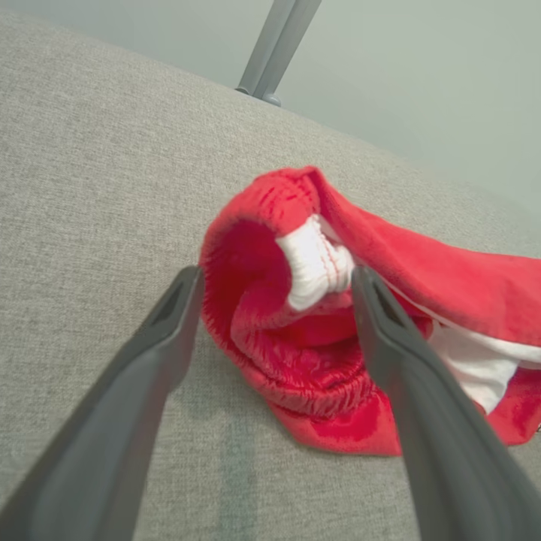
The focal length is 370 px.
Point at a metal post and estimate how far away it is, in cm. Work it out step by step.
Position in the image: (278, 46)
Edge pixels: (259, 37), (295, 52)
Apparent size = √((295 − 259)² + (52 − 37)²) = 39 px
Real size ≈ 6.4 cm
Depth = focal length × real size ÷ apparent size = 370 × 6.4 ÷ 39 = 60.7 cm
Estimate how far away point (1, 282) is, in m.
0.131
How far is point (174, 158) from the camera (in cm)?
21.5
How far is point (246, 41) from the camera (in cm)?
58.6
